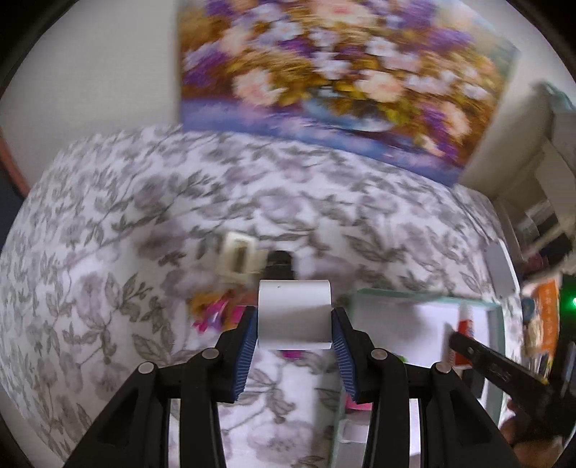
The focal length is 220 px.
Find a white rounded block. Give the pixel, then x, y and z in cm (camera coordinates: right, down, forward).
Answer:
(294, 309), at (0.2, 3.1, 11.8)

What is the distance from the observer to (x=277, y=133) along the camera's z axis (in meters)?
0.358

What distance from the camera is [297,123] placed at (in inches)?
13.36

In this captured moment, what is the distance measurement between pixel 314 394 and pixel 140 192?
0.366 meters

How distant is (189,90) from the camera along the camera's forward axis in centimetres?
28.9

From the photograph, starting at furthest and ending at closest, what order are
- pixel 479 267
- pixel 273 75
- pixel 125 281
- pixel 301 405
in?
pixel 479 267, pixel 273 75, pixel 125 281, pixel 301 405

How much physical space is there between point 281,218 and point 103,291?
260 millimetres

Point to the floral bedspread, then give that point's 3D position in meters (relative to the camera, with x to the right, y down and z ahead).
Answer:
(107,223), at (-0.280, -0.045, 0.248)

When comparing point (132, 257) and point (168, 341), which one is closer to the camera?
point (168, 341)

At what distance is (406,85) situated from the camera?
24.5 cm

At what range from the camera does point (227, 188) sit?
0.973 feet

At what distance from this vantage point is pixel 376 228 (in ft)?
0.979

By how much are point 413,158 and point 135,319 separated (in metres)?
0.513

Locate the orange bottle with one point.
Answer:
[464, 325]

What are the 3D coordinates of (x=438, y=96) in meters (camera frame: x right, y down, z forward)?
(0.248, -0.265, 0.241)

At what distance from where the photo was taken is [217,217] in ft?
0.874

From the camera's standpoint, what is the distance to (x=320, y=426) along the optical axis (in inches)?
7.05

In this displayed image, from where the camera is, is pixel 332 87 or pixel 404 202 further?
pixel 404 202

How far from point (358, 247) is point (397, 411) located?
0.246 metres

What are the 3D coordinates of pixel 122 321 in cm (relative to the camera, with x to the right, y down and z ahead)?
(-20.0, 8.1, 19.7)

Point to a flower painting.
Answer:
(334, 72)
